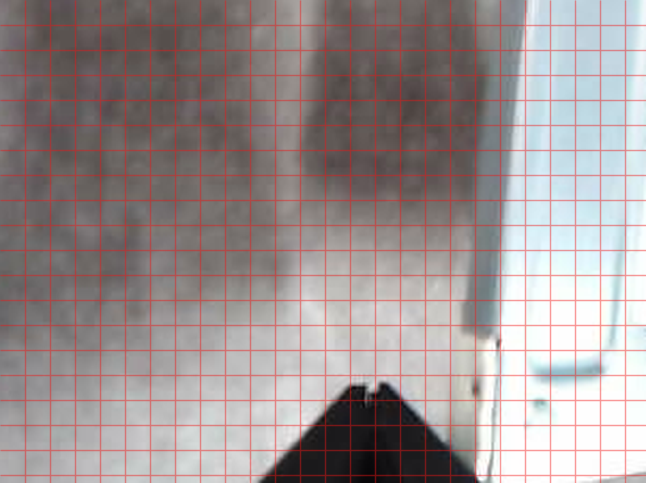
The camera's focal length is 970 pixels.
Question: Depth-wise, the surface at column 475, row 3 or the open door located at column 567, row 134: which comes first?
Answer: the open door located at column 567, row 134

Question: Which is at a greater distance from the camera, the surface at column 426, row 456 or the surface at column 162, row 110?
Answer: the surface at column 162, row 110

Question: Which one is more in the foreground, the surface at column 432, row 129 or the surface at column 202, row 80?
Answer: the surface at column 202, row 80

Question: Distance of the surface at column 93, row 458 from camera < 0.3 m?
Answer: yes

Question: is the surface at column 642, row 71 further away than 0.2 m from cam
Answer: no

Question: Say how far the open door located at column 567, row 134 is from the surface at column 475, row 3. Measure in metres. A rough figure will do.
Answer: 0.06 m

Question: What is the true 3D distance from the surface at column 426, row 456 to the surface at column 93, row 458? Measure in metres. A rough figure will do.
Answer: 0.06 m

